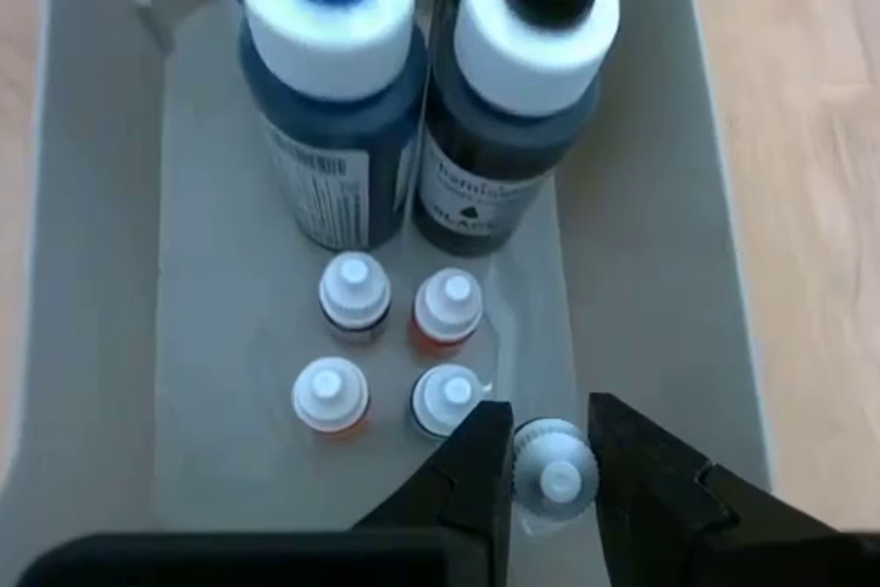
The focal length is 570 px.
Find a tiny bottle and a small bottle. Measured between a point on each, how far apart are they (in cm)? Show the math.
Tiny bottle: pixel (446, 396), depth ≈ 14.0 cm
Small bottle: pixel (328, 388), depth ≈ 12.7 cm
Difference in the image plane ≈ 2.5 cm
Depth difference = 14.0 − 12.7 = 1.3 cm
Total distance = √(difference in the image plane² + depth difference²) = √(2.5² + 1.3²) = 2.8 cm
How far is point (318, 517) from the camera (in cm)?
16.0
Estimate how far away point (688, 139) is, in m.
0.127
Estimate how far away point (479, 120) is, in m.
0.108
